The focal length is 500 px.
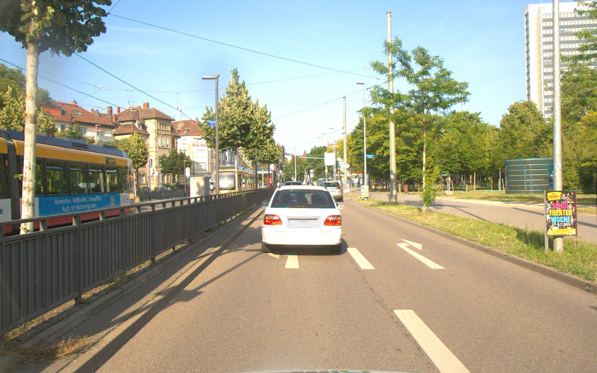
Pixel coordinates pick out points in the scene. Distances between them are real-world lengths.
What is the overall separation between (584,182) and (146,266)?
123 ft

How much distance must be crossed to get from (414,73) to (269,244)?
43.6ft

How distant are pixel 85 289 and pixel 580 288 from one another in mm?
6989

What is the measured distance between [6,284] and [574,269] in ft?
26.6

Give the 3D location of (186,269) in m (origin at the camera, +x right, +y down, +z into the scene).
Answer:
(-1.95, 1.36, 8.38)

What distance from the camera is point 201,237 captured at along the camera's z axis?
40.3 ft

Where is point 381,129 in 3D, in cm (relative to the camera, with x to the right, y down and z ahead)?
(900, -596, 5810)

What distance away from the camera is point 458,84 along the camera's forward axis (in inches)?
852

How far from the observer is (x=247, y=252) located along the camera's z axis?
37.6 feet

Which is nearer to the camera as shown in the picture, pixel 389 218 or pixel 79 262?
pixel 79 262

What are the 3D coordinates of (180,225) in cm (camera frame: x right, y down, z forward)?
(-247, 81, 1009)

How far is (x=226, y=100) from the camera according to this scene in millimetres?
24311

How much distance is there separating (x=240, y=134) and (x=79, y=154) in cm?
762

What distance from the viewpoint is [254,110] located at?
2470 cm

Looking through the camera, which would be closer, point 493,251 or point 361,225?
point 493,251

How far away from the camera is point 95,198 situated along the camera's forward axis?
21.2m

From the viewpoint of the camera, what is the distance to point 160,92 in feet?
96.9

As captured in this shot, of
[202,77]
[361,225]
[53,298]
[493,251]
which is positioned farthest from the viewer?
[361,225]

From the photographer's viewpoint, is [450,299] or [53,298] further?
[450,299]

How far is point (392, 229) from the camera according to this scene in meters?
16.6

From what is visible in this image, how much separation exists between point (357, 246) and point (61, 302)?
8.41 m

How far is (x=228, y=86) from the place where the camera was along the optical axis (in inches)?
999

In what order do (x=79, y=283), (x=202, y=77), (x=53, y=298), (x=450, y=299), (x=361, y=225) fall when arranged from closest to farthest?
(x=53, y=298) < (x=79, y=283) < (x=450, y=299) < (x=202, y=77) < (x=361, y=225)
